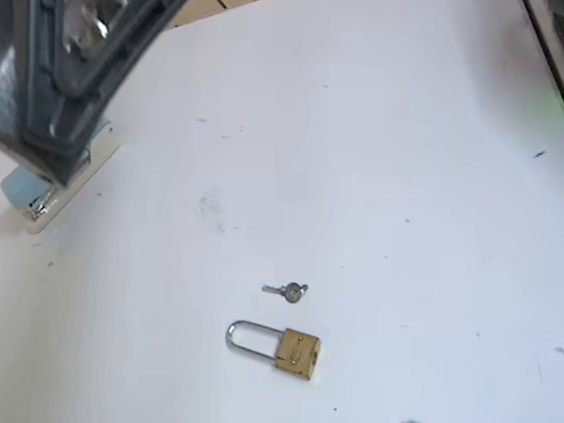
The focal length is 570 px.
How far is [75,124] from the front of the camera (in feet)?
0.42

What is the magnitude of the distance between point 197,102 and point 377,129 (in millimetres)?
207

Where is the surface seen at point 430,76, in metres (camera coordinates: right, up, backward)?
(0.126, 0.120, -0.577)

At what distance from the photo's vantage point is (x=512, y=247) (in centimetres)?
47.9

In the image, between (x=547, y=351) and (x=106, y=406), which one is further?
(x=106, y=406)

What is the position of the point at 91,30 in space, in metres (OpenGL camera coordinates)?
(-0.050, 0.045, -0.140)

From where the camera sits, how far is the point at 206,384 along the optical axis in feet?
1.59

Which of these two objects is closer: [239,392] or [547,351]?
[547,351]

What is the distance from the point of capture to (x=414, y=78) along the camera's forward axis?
0.58 meters

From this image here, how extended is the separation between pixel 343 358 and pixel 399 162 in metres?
0.17

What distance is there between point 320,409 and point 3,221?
431mm

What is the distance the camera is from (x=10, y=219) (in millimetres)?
652

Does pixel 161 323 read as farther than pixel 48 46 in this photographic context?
Yes

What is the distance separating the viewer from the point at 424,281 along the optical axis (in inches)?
19.02

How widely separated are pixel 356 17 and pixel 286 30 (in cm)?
7.6

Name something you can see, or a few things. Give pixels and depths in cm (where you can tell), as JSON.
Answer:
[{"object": "pale blue block", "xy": [24, 193]}, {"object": "brass padlock", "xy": [286, 352], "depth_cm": 47.1}]

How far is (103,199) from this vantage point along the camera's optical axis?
622 mm

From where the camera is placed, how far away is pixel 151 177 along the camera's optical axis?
616mm
